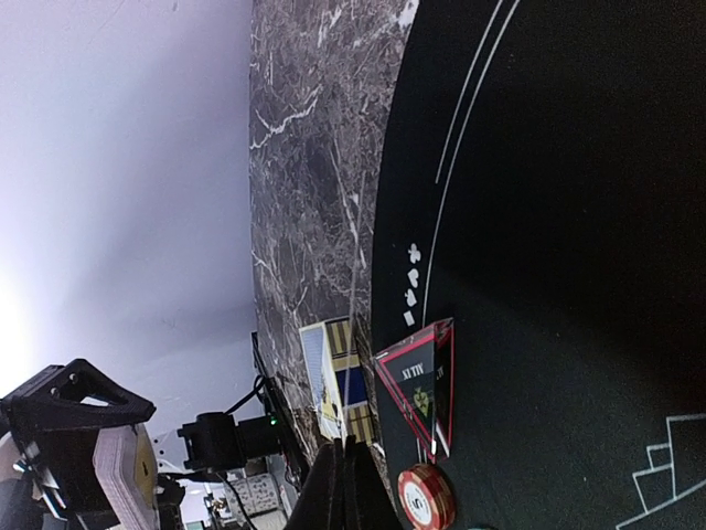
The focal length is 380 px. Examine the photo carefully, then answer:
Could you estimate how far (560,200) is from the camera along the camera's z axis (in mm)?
95

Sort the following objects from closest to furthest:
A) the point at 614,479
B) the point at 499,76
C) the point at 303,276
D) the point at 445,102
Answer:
1. the point at 614,479
2. the point at 499,76
3. the point at 445,102
4. the point at 303,276

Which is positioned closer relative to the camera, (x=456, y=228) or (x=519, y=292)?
(x=519, y=292)

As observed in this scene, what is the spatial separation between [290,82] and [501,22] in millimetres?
248

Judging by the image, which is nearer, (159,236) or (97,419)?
(97,419)

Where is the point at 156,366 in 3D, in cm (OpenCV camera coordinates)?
(-34.9, 18.7, 63.1)

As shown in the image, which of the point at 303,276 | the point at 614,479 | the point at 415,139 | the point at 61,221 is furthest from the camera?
the point at 61,221

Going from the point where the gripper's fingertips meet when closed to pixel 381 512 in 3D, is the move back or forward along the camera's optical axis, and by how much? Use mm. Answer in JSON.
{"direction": "back", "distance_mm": 34}

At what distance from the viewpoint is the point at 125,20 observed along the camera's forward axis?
401 millimetres

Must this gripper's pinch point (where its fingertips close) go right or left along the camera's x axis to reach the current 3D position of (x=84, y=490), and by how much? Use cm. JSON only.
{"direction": "left", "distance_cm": 16.8}

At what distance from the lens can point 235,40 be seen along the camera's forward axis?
0.476m

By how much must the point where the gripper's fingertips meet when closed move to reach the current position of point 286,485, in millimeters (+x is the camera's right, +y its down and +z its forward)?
(-107, 363, 534)

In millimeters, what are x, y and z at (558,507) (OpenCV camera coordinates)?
(75, 84, 98)

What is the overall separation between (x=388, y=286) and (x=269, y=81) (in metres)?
0.300

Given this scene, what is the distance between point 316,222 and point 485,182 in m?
0.182

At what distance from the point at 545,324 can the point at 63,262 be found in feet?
2.117

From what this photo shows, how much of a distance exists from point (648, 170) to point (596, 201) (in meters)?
0.018

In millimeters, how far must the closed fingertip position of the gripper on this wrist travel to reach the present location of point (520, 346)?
68

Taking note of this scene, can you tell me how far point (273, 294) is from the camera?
1.535ft

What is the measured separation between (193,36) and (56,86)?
0.713 feet

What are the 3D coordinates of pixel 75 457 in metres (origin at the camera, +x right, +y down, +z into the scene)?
(-0.168, 0.121, 0.175)

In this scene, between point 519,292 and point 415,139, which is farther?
point 415,139

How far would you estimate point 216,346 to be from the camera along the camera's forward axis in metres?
0.665

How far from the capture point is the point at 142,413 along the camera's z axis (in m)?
0.183

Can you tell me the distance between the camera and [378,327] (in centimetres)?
21.0

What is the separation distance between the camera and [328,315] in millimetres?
293

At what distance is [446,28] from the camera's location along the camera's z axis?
123 mm
